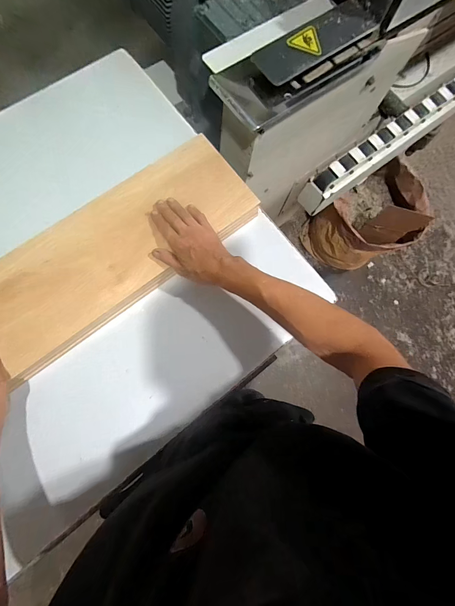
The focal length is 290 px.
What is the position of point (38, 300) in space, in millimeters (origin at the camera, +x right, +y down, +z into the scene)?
(-299, -4, 464)

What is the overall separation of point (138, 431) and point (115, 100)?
677 mm

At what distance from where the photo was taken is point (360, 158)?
0.518m

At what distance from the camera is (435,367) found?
4.947 ft

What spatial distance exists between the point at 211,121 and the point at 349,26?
0.376 metres

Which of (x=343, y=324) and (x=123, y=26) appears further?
(x=123, y=26)

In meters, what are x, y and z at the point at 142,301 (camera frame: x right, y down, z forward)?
(-0.150, -0.003, 0.520)

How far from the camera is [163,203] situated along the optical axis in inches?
19.65

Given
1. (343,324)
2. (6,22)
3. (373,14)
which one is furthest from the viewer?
(6,22)

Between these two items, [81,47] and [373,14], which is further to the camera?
[81,47]

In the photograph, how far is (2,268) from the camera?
47.1 cm

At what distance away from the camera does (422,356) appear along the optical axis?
1502 mm

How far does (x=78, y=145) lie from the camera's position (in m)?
0.651

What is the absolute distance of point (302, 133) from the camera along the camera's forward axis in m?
0.686

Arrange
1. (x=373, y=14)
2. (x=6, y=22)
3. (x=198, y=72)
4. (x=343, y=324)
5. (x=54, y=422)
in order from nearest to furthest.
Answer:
(x=343, y=324) < (x=54, y=422) < (x=373, y=14) < (x=198, y=72) < (x=6, y=22)

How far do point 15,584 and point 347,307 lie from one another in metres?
1.464

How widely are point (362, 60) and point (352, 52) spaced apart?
4.2 centimetres

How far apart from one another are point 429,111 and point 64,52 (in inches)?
82.51

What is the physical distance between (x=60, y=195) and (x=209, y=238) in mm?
425

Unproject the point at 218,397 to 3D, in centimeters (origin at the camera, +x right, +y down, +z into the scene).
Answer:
(-1.6, 16.2, 50.7)

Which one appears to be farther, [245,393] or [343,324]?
[245,393]

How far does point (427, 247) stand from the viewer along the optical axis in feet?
5.182

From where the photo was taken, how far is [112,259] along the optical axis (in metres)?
0.488
